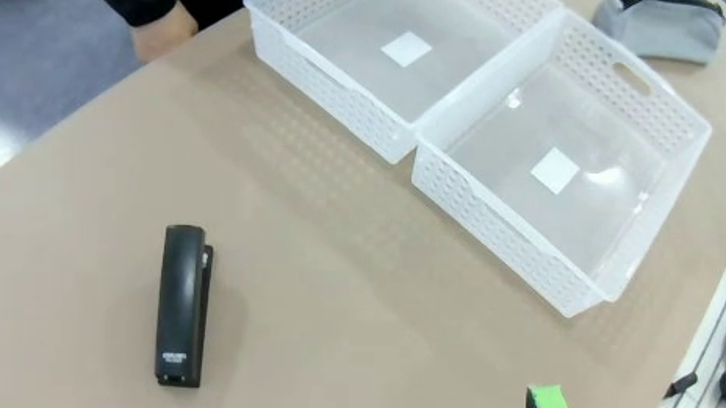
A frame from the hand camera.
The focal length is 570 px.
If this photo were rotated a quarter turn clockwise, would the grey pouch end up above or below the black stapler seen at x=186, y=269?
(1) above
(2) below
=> (2)
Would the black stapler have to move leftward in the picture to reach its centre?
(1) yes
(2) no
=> (2)
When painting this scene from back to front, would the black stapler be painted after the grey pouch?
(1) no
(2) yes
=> (2)
